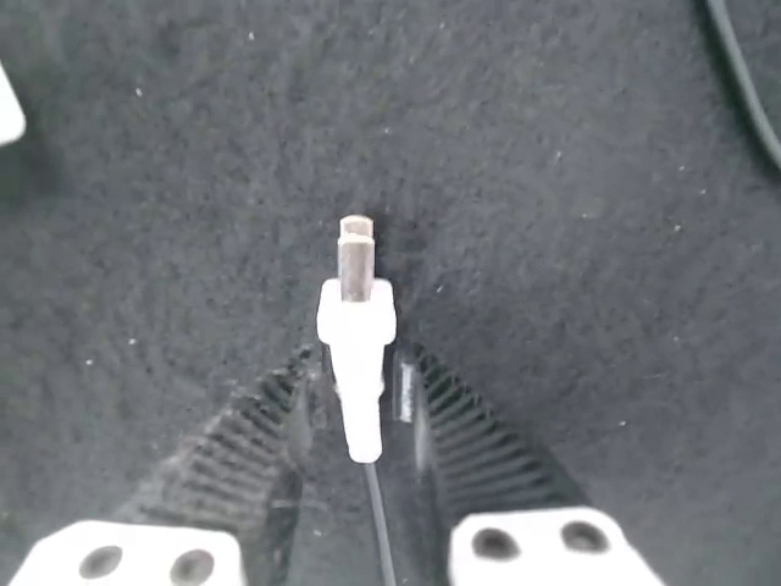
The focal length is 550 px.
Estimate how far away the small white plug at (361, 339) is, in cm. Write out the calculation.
Actual size ≈ 1.4 cm
Endpoints: (321, 339), (393, 339)
Apparent size = 393 − 321 = 72 px
Depth = focal length × actual size ÷ apparent size = 550 × 1.4 ÷ 72 = 10.7 cm
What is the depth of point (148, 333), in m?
0.121
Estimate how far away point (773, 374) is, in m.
0.122
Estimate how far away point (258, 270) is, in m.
0.117
